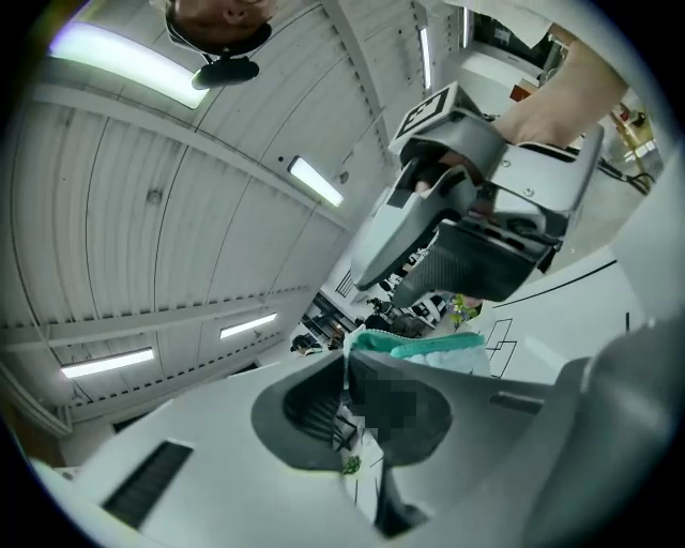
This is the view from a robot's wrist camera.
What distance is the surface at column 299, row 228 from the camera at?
roughly 2.62m

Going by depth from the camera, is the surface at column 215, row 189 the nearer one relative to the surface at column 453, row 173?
no

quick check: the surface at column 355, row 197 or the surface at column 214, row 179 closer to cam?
the surface at column 214, row 179

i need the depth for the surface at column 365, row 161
roughly 2.75m

